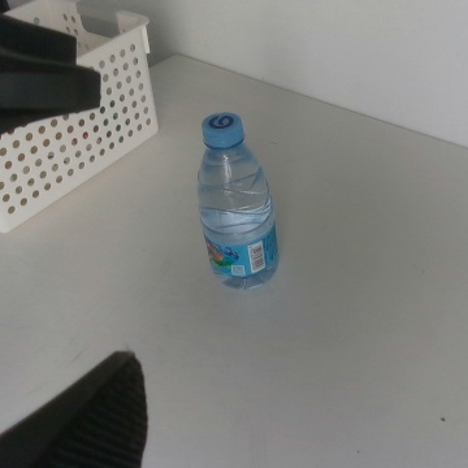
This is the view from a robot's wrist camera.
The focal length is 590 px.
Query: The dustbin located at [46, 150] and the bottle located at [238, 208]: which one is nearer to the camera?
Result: the bottle
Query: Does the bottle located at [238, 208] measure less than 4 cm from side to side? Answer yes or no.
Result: no
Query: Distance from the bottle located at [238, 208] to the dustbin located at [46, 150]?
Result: 10.3 in
